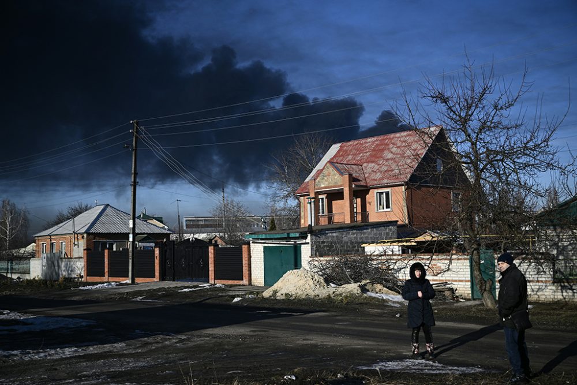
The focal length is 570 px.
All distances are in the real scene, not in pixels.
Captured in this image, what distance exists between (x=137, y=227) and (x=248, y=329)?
143 feet

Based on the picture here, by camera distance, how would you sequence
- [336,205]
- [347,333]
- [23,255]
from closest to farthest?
[347,333], [336,205], [23,255]

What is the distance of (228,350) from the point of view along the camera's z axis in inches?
436

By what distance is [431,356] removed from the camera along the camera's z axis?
959 centimetres

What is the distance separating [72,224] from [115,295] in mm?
29461

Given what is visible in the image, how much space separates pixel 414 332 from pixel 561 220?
11237 mm

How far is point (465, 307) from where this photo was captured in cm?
1814

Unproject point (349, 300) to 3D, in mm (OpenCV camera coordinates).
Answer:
(2229, 3915, 20562)

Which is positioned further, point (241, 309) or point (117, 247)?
point (117, 247)

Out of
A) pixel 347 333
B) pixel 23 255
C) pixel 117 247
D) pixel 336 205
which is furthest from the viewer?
pixel 23 255

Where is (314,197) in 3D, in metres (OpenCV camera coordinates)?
(1.96, 0.35, 43.16)

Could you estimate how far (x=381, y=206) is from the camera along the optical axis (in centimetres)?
4125

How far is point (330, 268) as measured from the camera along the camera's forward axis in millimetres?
25203

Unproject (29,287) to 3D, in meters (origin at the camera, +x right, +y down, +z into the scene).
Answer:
(-16.99, 6.20, 37.12)

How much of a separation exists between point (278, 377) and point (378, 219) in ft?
110

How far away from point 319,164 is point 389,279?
88.2 ft

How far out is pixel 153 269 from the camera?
36531 millimetres

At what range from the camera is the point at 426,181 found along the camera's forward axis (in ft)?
131

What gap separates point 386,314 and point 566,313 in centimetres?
504

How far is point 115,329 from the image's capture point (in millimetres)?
14789

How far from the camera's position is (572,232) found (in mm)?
18641

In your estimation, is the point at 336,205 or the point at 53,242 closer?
the point at 336,205

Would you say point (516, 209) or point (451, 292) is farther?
point (451, 292)
